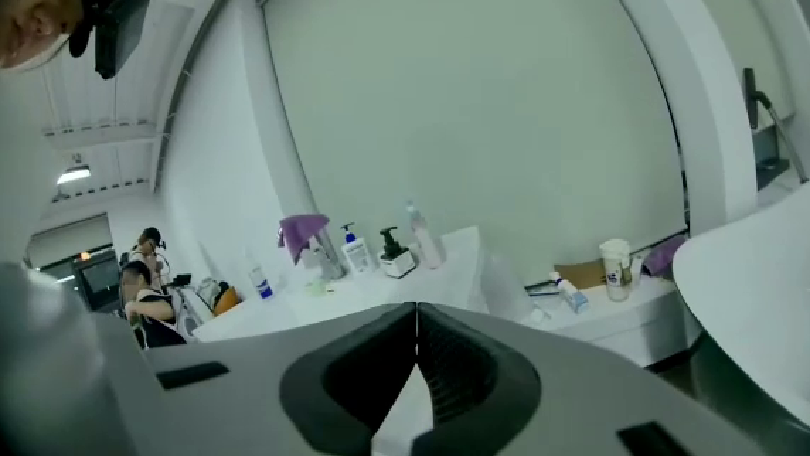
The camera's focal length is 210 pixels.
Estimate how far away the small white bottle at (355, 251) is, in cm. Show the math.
Real size ≈ 16.1 cm
Opposite edges: (344, 225), (365, 273)
Size in pixels = sqrt((365 - 344)^2 + (273 - 225)^2) = 52 px
Distance from the camera = focal length * real size / size in pixels = 210 * 16.1 / 52 = 65.0 cm
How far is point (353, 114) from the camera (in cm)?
83.8
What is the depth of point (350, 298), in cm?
56.8
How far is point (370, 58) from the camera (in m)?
0.767
